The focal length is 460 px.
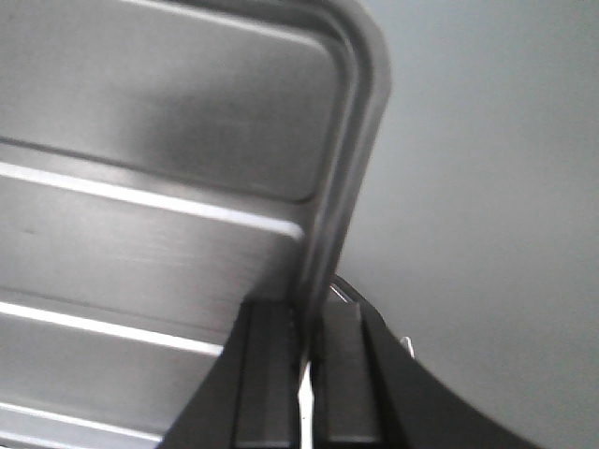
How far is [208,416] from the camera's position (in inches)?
2.73

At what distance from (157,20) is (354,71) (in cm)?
4.3

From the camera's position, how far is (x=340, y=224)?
109mm

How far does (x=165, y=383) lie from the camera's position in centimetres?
13.1

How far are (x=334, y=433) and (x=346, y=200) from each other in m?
0.050

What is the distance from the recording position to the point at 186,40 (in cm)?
10.0

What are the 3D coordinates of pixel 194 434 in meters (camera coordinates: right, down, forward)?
(-0.015, 0.032, 0.065)

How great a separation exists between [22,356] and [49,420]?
0.026 meters

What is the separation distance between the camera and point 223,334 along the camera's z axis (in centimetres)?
12.4

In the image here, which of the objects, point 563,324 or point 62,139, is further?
point 563,324

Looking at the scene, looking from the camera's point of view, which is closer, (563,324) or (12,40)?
(12,40)

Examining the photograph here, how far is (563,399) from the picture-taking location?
3.244 feet

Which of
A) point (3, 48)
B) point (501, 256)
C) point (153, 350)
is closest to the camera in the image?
point (3, 48)

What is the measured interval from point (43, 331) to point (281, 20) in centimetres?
10.4

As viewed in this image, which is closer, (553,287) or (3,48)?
(3,48)

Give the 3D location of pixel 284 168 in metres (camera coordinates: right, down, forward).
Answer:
(-0.003, -0.009, 0.108)

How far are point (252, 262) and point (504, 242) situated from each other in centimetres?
89.1

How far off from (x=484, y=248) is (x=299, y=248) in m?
0.870

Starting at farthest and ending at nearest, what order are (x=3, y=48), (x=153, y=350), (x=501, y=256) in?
(x=501, y=256)
(x=153, y=350)
(x=3, y=48)

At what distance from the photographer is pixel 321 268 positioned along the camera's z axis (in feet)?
0.366

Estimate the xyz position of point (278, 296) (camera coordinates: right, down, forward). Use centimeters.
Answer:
(-0.5, 2.3, 11.8)

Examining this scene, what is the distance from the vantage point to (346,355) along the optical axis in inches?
3.51

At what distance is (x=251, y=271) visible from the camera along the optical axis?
0.384 ft
